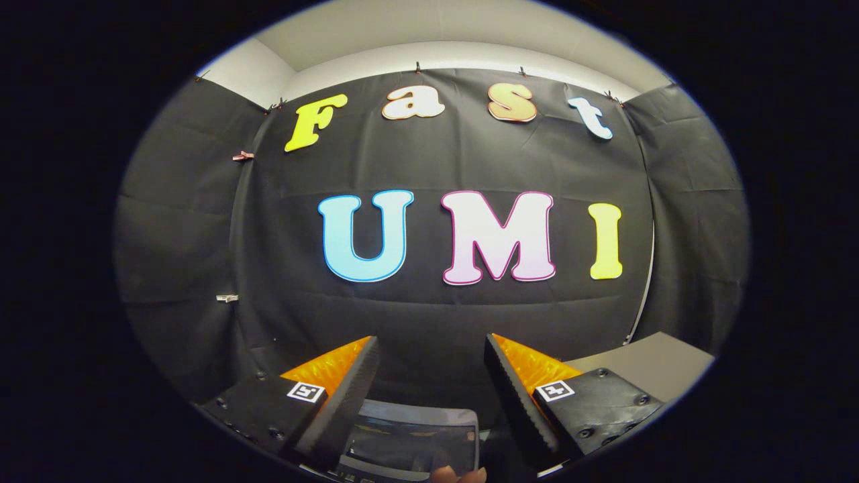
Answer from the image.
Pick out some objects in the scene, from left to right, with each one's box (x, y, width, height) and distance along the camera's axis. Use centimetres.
1. yellow letter F: [285, 94, 63, 58], 74.5 cm
2. blue letter U: [318, 190, 96, 92], 69.3 cm
3. pink letter M: [441, 191, 115, 94], 66.5 cm

